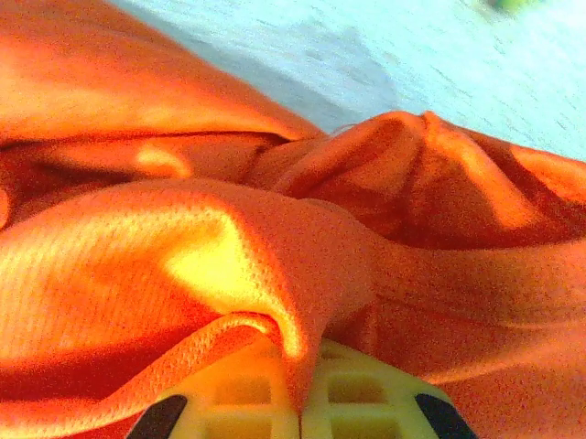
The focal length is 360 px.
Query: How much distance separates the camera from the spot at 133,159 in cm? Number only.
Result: 12.9
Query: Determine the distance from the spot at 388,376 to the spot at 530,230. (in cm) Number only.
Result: 9.2
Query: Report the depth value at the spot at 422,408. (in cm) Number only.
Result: 5.8
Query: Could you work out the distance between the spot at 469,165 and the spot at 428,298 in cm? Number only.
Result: 5.6
